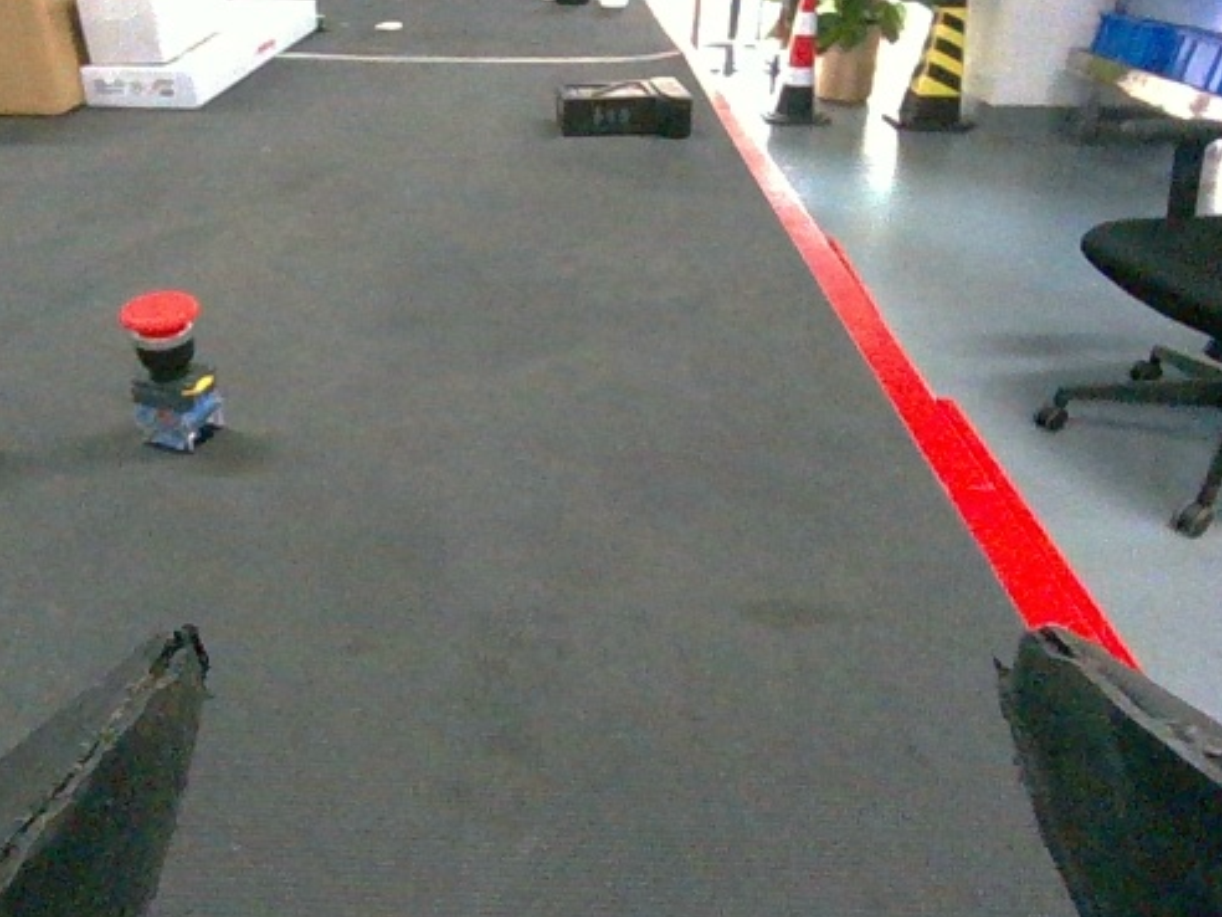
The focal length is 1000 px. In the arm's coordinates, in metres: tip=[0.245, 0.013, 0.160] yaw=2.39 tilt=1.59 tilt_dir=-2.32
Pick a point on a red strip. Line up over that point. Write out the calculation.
Red strip: at (1029, 565)
Spot straight below the gripper: below the picture
Error right in the picture ≈ 0.231 m
Error up in the picture ≈ 0.299 m
Picture right, in the arm's axes = (cos(yaw), sin(yaw)) = (cos(2.39), sin(2.39)) = (-0.731, 0.683)
Picture up, in the arm's axes = (-sin(yaw), cos(yaw)) = (-0.683, -0.731)
Move = error right × picture right + error up × picture up = 0.231 × (-0.731, 0.683) + 0.299 × (-0.683, -0.731) = (-0.373, -0.061) m
Target = tip + move = (0.245, 0.013) + (-0.373, -0.061) = (-0.128, -0.048) m
Distance to move = √((-0.373)² + (-0.061)²) = 0.378 m
Lined up before the move (within 0.02 m)? 0.378 ≥ 0.02, so no
